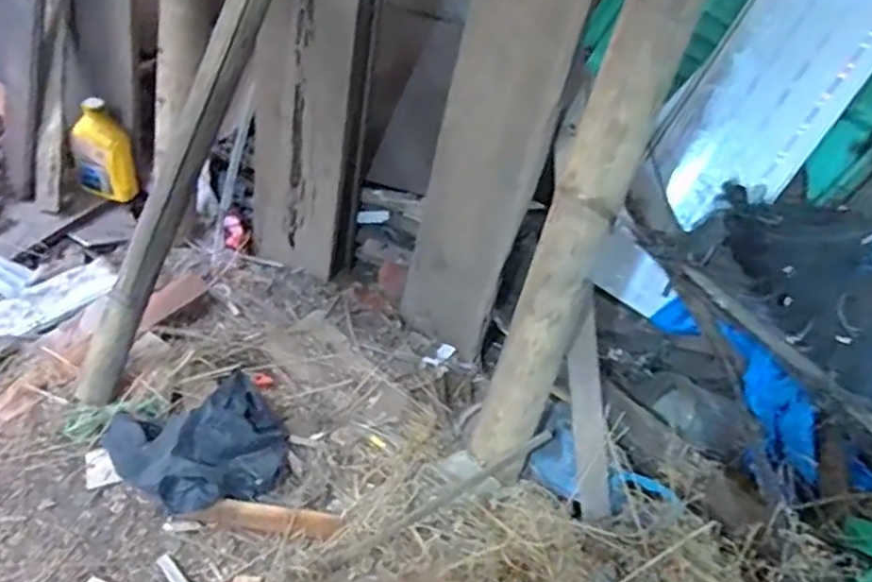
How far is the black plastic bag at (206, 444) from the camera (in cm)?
97.7
